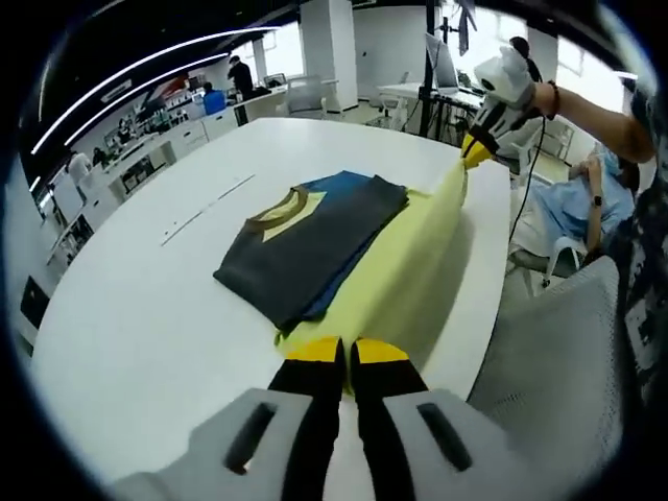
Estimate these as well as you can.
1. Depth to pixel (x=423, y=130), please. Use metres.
0.856 metres
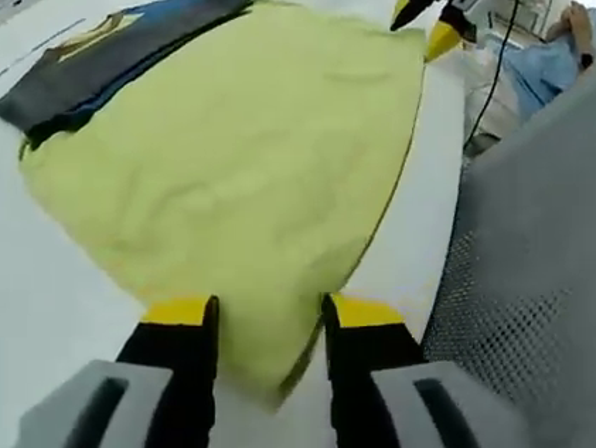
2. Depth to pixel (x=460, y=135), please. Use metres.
0.202 metres
